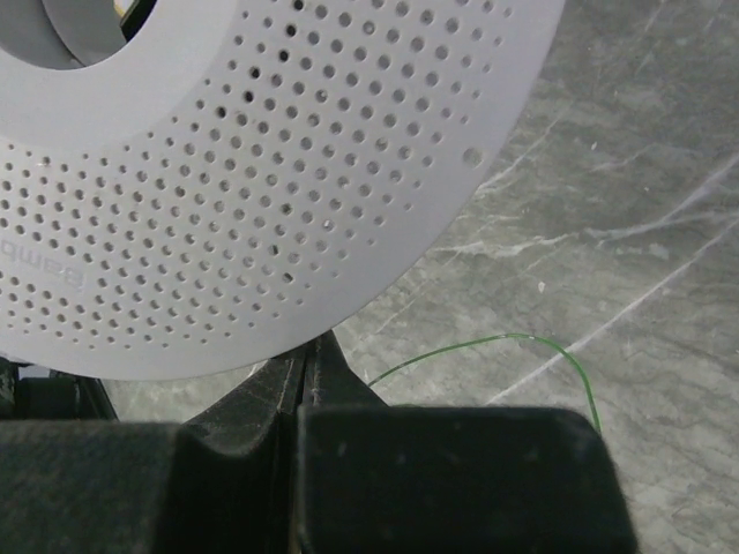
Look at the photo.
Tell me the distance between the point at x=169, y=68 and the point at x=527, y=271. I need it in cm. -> 21.8 centimeters
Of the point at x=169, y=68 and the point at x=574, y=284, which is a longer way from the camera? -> the point at x=574, y=284
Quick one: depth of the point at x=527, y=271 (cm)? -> 27.2 centimeters
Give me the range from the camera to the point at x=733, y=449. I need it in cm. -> 20.9 centimeters
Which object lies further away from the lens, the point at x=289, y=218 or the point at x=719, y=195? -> the point at x=719, y=195
